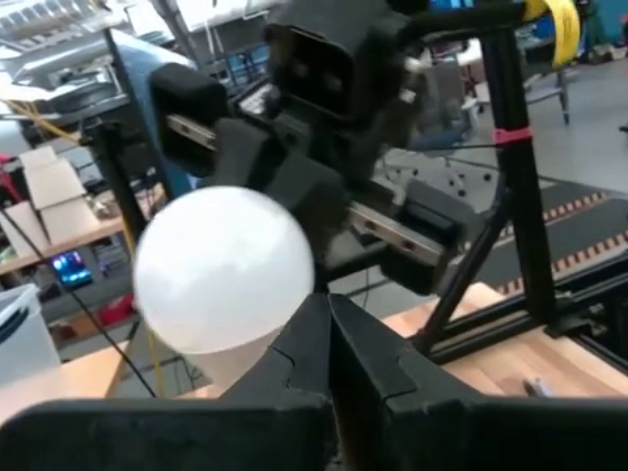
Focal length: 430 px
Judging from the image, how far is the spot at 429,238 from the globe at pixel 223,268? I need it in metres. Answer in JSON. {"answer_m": 0.11}
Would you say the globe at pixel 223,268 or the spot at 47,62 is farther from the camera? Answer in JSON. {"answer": "spot at 47,62"}
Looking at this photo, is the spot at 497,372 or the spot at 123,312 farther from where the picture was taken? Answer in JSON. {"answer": "spot at 123,312"}
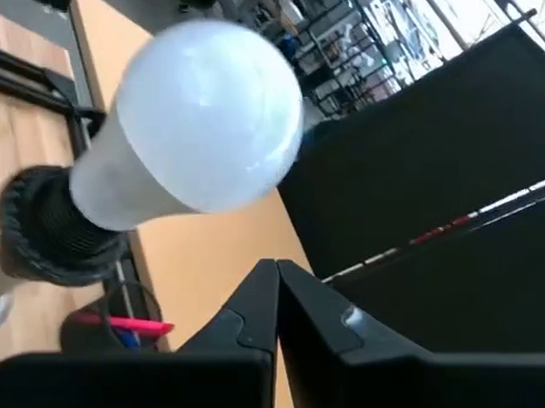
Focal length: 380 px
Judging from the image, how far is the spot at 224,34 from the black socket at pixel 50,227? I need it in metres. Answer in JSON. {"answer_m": 0.10}
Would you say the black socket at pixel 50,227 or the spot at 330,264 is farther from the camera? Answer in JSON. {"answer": "spot at 330,264"}
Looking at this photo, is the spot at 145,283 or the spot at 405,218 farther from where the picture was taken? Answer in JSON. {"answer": "spot at 405,218"}
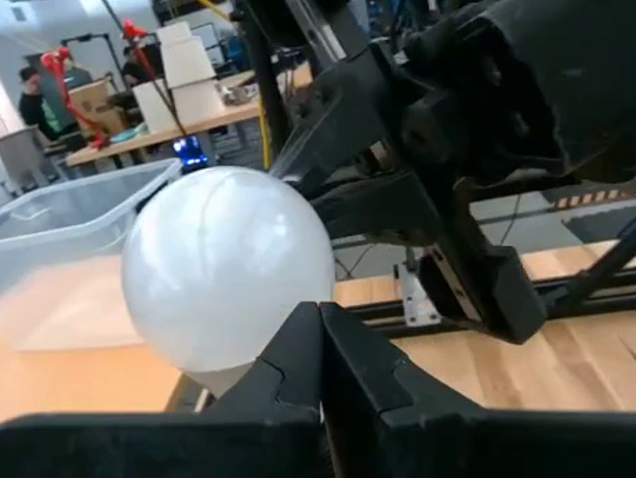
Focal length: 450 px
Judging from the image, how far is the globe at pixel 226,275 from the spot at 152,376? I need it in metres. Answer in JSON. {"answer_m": 0.71}
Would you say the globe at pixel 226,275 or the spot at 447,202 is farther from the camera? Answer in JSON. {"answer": "spot at 447,202"}
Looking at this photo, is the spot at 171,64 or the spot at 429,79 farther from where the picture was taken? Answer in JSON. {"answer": "spot at 171,64"}
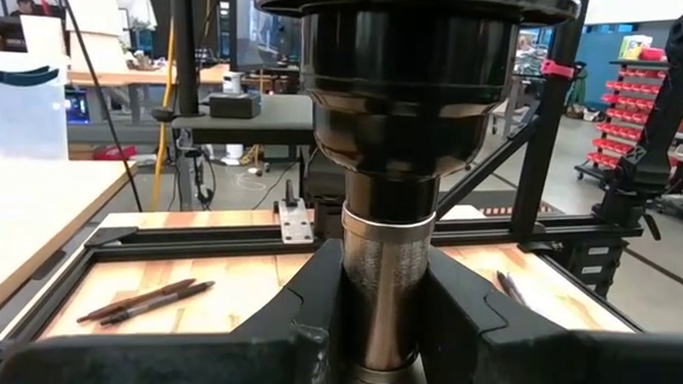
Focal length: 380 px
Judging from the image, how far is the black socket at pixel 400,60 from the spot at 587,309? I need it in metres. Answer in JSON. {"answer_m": 0.57}
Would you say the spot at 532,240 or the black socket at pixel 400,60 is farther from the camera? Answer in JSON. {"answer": "spot at 532,240"}
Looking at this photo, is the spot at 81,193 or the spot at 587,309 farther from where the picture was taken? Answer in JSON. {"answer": "spot at 81,193"}
